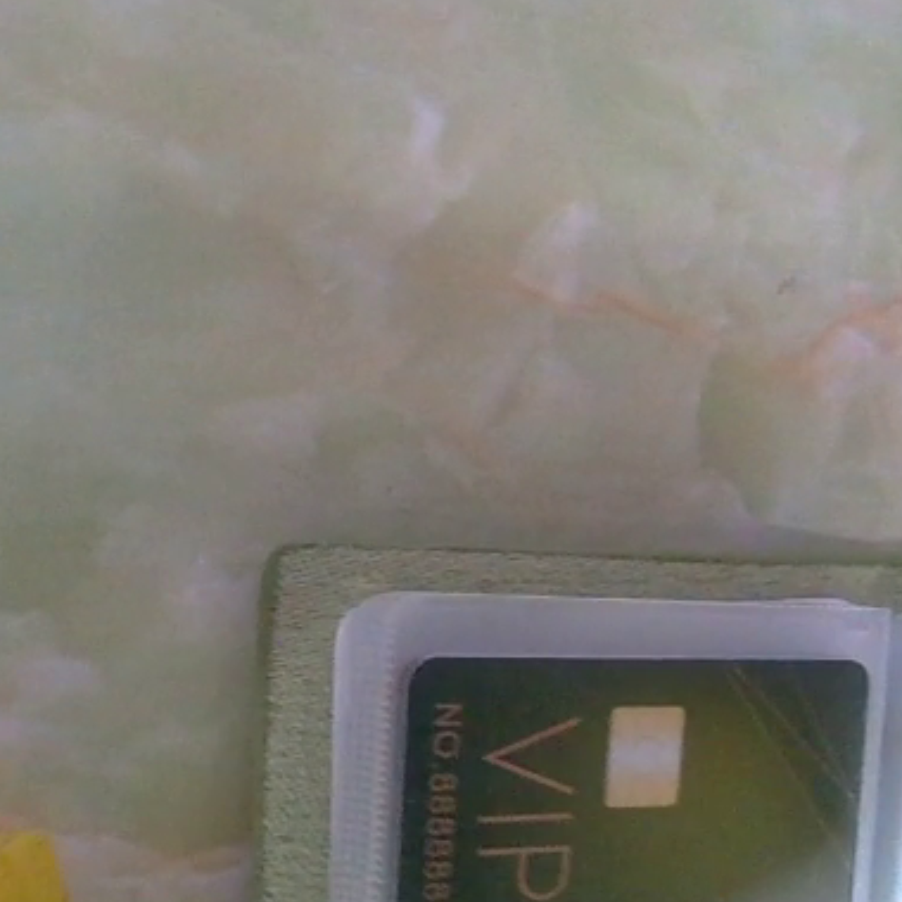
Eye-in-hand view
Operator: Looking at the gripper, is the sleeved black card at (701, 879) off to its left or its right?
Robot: right
